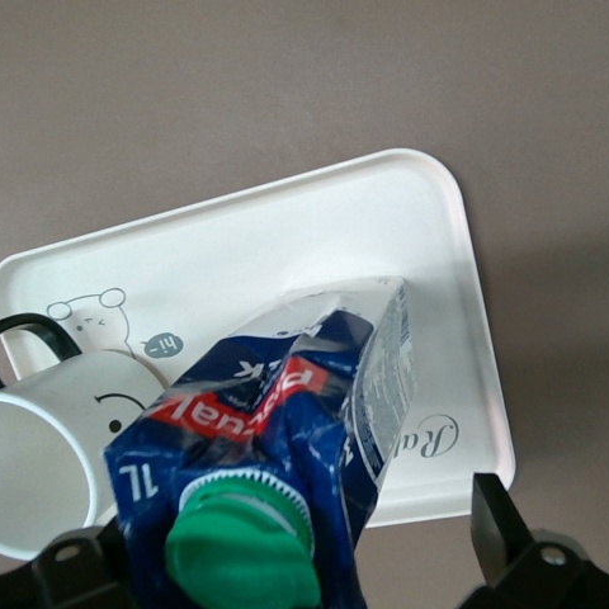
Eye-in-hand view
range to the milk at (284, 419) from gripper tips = 65 mm
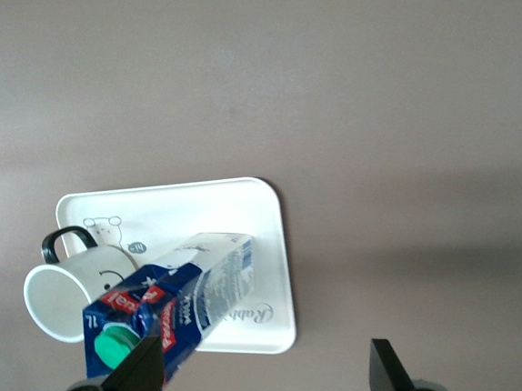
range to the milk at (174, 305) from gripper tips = 136 mm
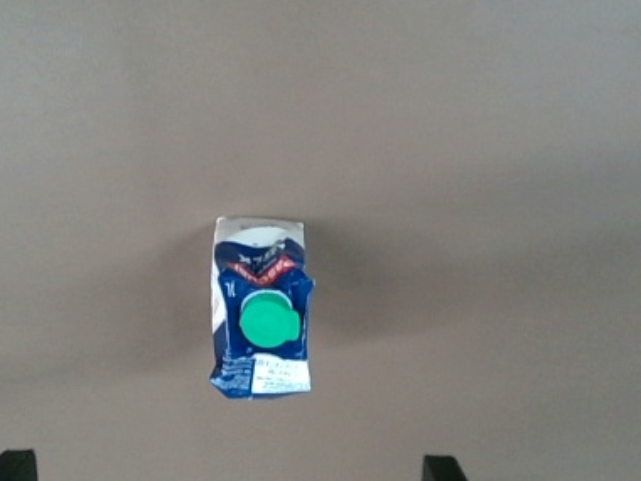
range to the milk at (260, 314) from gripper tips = 228 mm
